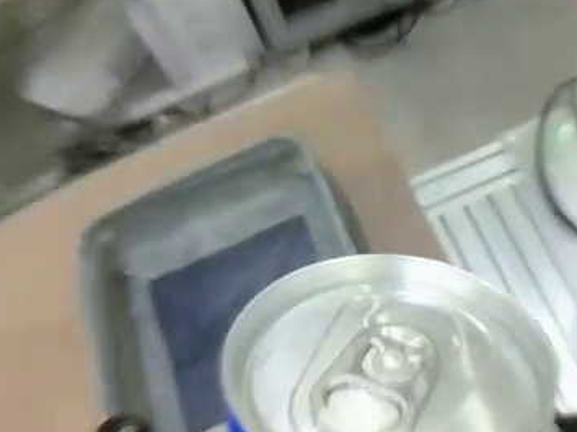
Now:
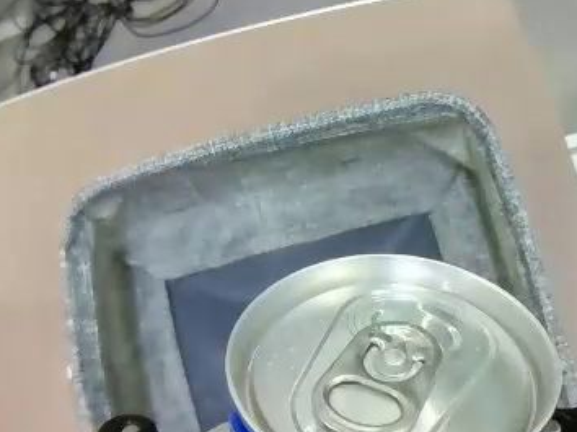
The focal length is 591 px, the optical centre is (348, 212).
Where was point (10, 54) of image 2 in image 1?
hidden
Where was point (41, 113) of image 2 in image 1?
[69, 200]
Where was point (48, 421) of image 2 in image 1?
[78, 384]
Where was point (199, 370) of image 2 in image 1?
[170, 332]
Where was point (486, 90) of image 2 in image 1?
[339, 136]
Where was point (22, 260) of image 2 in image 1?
[61, 288]
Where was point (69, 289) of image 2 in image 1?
[84, 273]
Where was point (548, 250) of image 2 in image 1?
[385, 225]
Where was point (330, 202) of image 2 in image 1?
[240, 218]
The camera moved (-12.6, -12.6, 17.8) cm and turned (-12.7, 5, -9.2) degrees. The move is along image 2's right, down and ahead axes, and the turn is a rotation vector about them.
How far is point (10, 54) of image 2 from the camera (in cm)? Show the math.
In image 1: hidden, so can't triangulate
Depth by eye ≈ 141.8 cm
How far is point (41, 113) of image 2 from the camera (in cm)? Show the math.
In image 1: (69, 200)
Lens distortion: too large to triangulate
Depth by eye ≈ 38.0 cm
